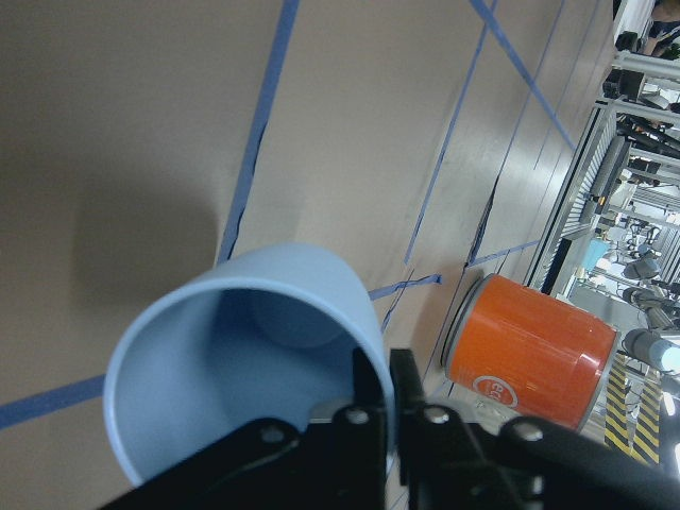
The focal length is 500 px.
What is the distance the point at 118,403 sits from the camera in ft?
0.45

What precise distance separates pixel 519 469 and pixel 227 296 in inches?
5.72

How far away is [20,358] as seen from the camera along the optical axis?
0.16 metres

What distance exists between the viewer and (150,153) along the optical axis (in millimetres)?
177

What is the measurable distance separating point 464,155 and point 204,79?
0.34 meters

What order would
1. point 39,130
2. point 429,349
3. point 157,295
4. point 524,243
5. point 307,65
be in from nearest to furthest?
point 39,130, point 157,295, point 307,65, point 429,349, point 524,243

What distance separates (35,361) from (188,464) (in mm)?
106

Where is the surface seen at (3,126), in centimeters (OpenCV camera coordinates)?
(-9.3, -3.4, 13.4)

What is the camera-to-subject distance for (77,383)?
0.19 m

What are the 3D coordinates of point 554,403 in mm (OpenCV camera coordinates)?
(271, 198, 654)

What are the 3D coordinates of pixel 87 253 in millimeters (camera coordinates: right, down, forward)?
(-89, 0, 170)

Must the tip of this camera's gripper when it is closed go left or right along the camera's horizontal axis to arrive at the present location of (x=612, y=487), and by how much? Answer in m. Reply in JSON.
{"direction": "right", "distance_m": 0.035}

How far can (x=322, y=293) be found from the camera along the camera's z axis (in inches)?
5.39

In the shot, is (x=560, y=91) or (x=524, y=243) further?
(x=524, y=243)

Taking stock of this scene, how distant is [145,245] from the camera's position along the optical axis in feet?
0.62

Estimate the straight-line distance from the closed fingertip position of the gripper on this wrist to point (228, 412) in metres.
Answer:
0.06

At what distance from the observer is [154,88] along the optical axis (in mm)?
168

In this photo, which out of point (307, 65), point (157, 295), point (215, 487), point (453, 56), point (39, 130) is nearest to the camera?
point (215, 487)

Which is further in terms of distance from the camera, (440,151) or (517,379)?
(517,379)

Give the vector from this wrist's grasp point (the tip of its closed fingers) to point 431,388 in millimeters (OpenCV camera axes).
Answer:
(119, 172, 616)

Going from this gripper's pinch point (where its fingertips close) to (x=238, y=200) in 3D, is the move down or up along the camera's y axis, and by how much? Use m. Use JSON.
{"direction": "up", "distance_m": 0.063}

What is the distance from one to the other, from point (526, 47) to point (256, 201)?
0.41 m

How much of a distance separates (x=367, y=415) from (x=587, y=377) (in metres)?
0.62

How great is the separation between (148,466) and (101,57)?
0.12 meters

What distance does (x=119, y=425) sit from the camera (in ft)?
0.44

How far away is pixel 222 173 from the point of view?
21.1 centimetres

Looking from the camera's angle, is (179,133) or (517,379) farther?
(517,379)
